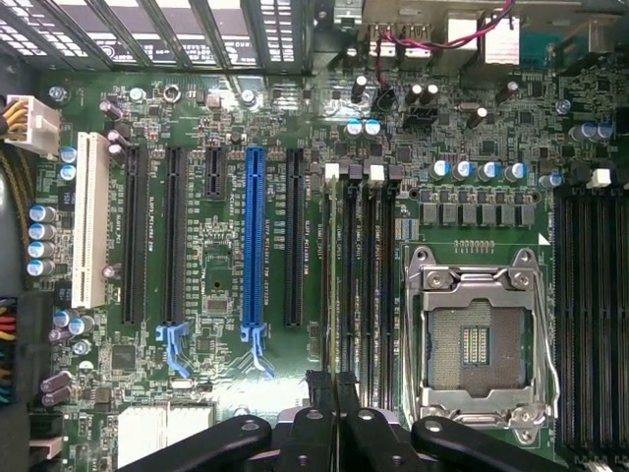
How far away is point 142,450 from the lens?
18.7cm

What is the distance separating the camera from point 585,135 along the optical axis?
0.202 meters

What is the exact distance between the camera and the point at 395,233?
20.4 centimetres

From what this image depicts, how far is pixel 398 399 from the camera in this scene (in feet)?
0.654

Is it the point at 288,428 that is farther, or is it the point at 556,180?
the point at 556,180

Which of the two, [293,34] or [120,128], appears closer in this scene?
[293,34]

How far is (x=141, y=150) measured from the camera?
0.195 metres

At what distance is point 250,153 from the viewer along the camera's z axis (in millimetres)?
193

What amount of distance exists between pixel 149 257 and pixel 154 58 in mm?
101

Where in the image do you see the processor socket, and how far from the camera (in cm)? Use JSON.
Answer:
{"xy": [477, 340], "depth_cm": 20.1}

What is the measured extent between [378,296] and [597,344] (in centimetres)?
11.9

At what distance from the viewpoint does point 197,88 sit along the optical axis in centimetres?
20.4

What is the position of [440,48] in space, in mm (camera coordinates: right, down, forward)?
(61, -92, 184)

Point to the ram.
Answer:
(334, 276)

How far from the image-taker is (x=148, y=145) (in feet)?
0.665

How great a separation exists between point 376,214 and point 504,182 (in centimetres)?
7.2

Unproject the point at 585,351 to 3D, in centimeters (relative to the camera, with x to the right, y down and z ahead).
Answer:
(14.4, 5.9, 20.2)

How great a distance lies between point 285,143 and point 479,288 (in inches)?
4.95

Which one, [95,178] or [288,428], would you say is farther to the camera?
[95,178]
